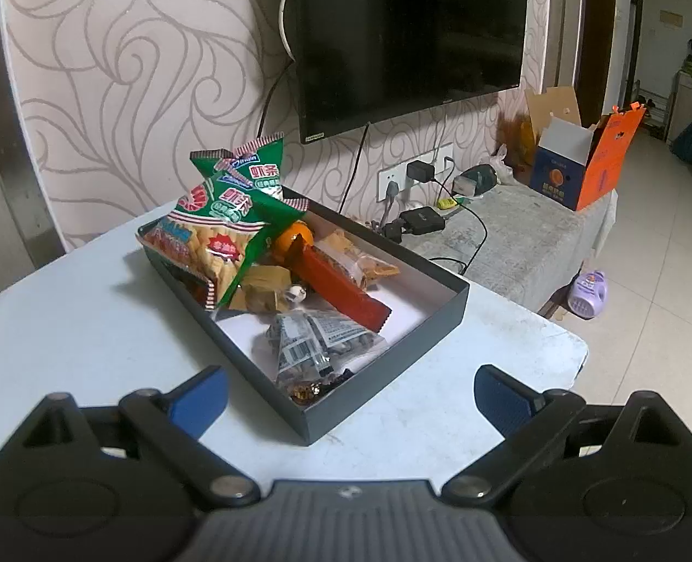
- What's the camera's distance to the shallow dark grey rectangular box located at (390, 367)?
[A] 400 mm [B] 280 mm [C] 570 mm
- [B]
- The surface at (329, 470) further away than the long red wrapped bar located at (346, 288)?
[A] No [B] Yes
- [A]
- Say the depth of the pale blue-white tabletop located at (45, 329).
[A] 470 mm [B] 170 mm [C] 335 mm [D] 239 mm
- [C]
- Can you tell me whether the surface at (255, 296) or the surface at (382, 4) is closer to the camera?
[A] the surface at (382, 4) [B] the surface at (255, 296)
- [B]
